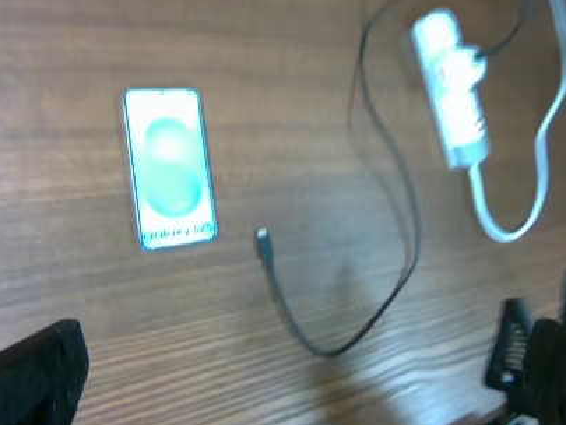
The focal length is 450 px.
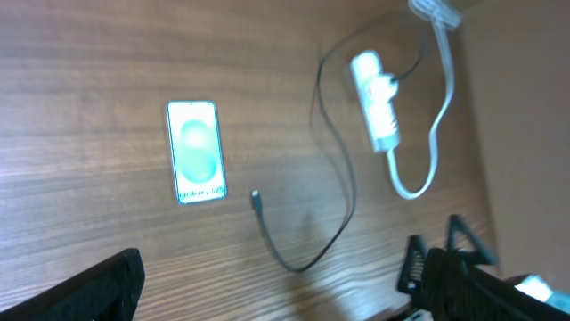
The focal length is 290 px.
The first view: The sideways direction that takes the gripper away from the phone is right.
